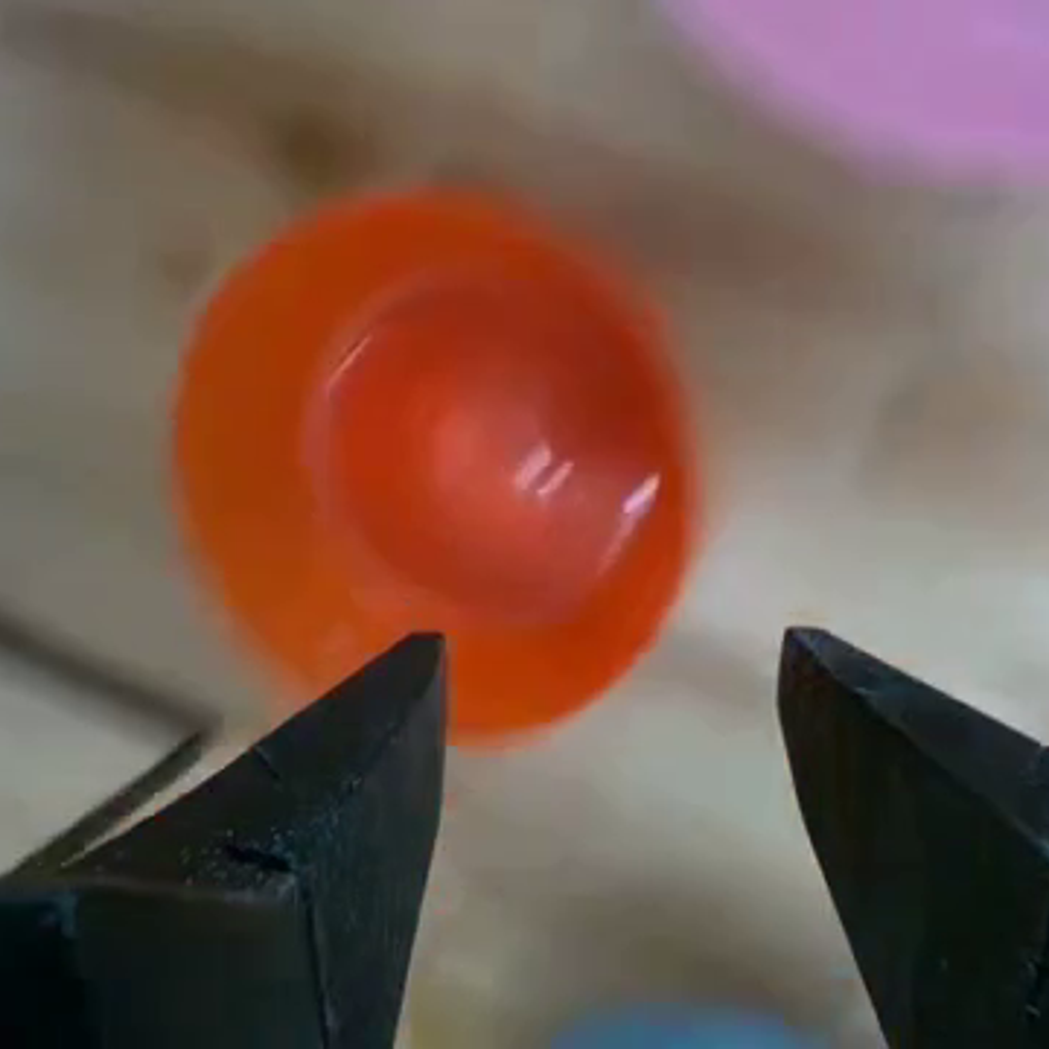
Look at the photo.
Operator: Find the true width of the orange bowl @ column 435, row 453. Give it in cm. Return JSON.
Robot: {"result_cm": 12.9}
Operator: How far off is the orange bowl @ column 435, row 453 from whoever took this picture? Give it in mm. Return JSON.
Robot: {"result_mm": 251}
